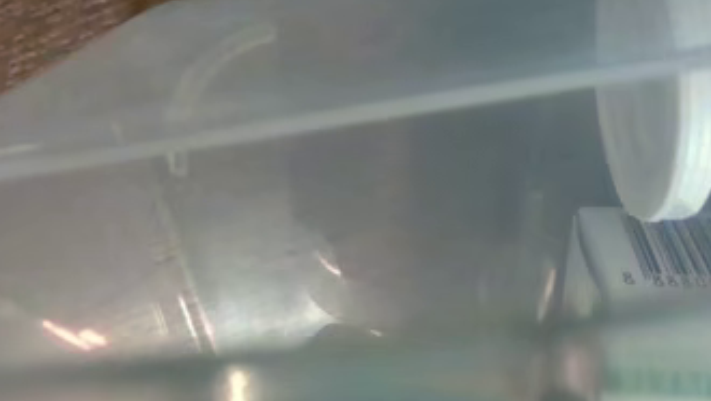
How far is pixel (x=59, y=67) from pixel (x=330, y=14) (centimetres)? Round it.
Approx. 5cm
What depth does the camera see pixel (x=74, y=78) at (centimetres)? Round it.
Approx. 11cm
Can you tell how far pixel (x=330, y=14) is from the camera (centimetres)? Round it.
Approx. 10cm
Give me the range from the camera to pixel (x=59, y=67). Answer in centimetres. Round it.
Approx. 11cm
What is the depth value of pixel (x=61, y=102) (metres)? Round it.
Approx. 0.12m
